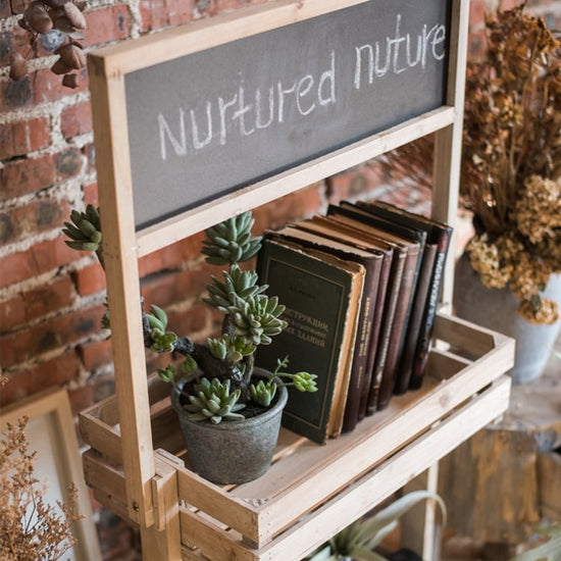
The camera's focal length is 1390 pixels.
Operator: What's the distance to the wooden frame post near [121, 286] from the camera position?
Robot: 131.6 cm
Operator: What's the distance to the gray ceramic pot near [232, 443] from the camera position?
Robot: 145.8 cm
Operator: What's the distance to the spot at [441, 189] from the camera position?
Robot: 167.6 cm
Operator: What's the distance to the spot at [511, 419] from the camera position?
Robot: 191.2 cm
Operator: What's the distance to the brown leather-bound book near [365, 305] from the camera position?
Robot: 154.0 cm
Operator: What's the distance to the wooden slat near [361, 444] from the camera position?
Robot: 150.1 cm
